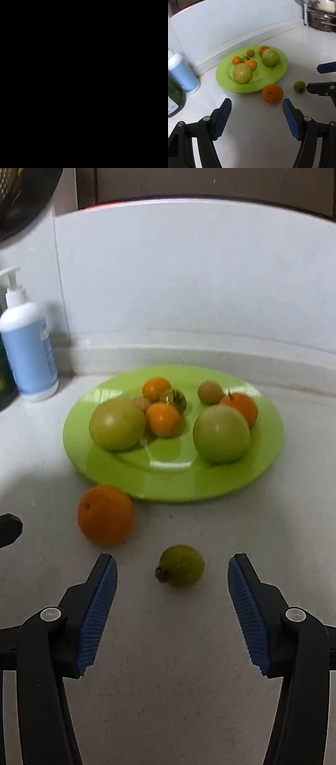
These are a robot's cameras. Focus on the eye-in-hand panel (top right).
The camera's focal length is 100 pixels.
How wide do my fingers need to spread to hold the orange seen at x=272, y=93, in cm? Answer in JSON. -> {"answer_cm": 4.1}
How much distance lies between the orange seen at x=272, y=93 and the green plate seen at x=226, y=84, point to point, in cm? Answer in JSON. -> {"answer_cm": 12.3}
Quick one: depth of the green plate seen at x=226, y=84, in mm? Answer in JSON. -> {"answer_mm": 238}
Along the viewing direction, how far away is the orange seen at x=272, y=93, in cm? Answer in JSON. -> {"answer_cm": 17.7}
